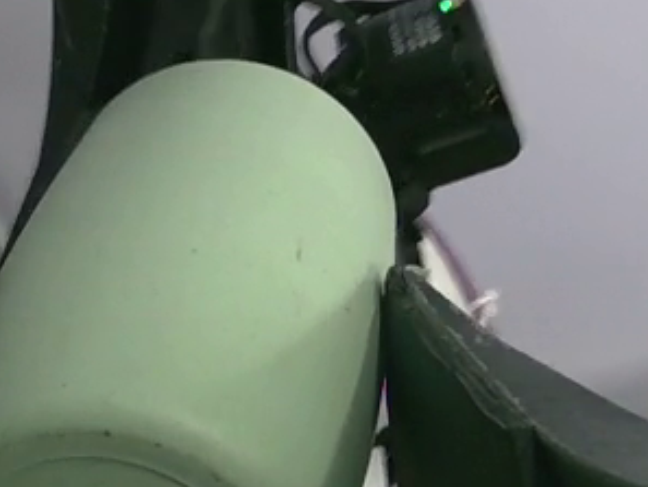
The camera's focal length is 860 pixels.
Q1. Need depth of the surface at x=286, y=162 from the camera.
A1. Approx. 144 mm

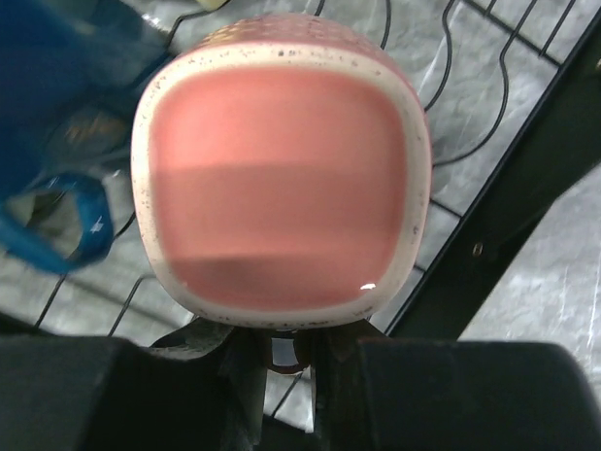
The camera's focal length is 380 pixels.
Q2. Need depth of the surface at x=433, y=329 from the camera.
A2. Approx. 189 mm

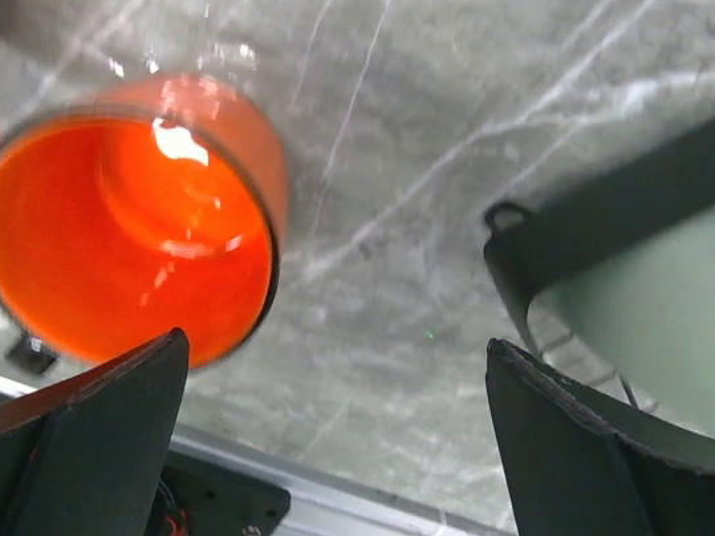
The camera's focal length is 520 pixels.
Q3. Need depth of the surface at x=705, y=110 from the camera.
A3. Approx. 226 mm

